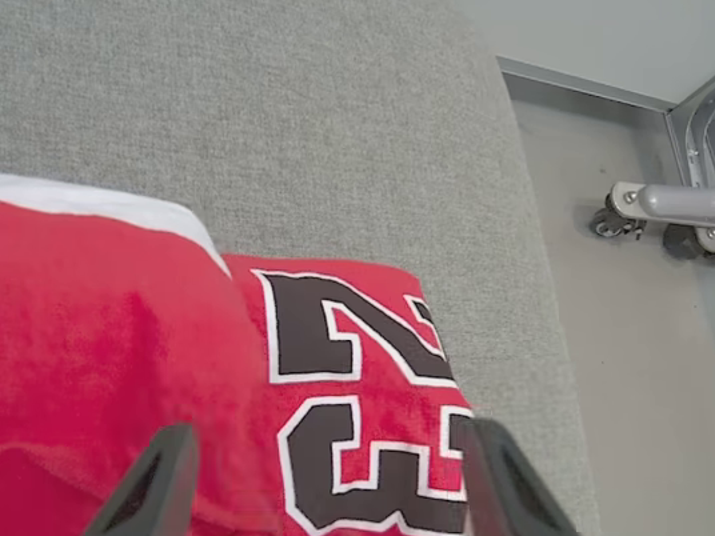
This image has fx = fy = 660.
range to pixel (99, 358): 0.122m
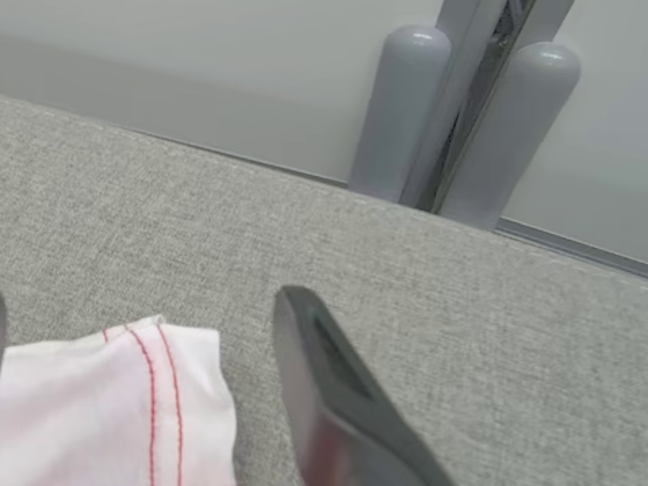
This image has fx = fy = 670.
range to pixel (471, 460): 0.161m
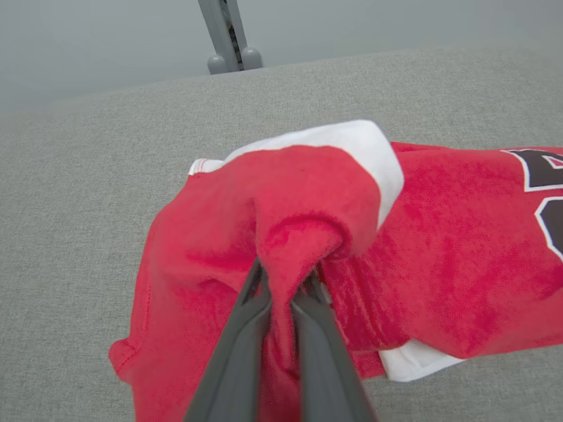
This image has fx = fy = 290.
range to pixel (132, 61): 0.611m
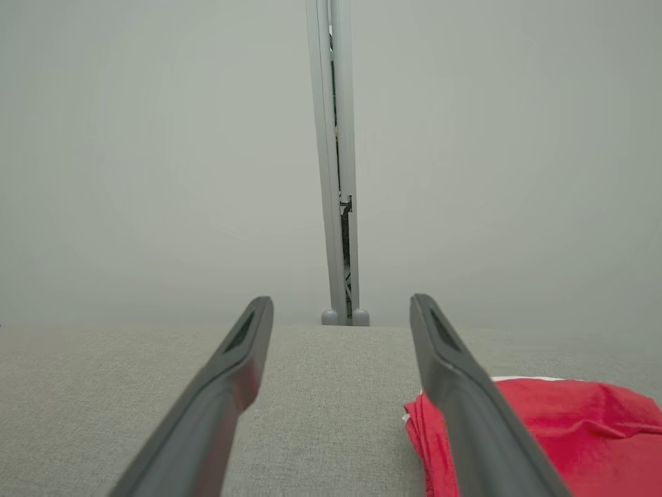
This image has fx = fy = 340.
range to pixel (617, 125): 0.584m
